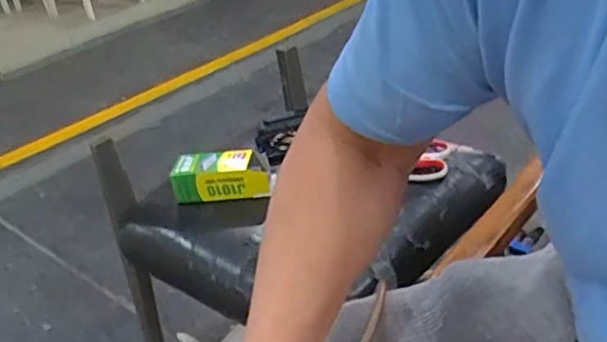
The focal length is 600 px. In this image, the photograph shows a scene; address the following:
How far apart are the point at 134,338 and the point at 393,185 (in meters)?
1.136

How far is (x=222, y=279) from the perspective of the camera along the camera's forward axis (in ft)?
2.664

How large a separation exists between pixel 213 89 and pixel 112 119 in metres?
0.429

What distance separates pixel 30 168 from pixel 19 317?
0.785 m

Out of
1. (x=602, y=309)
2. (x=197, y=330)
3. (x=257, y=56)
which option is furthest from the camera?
(x=257, y=56)

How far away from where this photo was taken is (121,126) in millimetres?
2333

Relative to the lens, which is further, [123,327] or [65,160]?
[65,160]

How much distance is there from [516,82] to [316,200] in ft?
0.557

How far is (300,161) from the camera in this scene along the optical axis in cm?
44.1

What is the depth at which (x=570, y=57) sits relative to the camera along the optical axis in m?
0.261

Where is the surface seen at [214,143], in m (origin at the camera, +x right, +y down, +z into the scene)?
(-0.383, -0.118, 2.607)

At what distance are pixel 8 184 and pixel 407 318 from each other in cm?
192.1

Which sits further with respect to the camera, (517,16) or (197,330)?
(197,330)

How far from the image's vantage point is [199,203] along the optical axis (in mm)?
919

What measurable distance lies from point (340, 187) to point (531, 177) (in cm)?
42.3

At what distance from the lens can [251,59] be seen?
9.173 ft

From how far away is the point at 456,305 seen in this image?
0.497 m

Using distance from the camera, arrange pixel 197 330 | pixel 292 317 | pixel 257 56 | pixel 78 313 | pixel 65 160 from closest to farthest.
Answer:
pixel 292 317 < pixel 197 330 < pixel 78 313 < pixel 65 160 < pixel 257 56

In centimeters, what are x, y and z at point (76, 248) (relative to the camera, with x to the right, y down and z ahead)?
(-66.8, 22.7, 177.7)

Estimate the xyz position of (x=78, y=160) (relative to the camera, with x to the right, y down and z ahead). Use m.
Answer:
(-0.822, -0.037, 2.211)

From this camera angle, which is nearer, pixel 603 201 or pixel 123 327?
pixel 603 201

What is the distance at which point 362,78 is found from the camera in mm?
401

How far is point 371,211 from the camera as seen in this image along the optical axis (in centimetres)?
43.8
